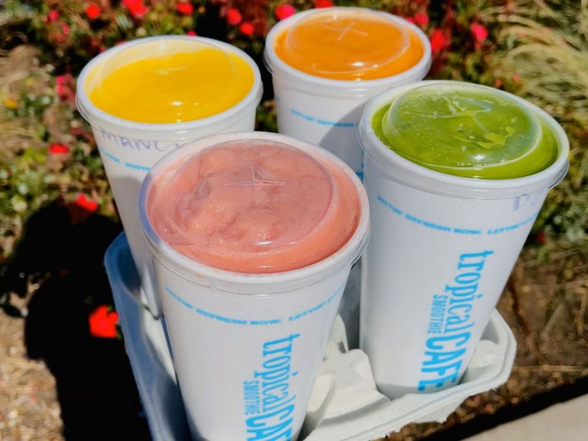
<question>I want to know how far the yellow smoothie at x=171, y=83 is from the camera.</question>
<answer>43.1 centimeters</answer>
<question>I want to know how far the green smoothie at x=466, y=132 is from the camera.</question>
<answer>39.2 centimeters</answer>
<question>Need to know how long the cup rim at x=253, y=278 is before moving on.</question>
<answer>9.4 centimeters</answer>
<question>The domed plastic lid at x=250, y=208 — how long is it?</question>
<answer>8.8 centimeters</answer>
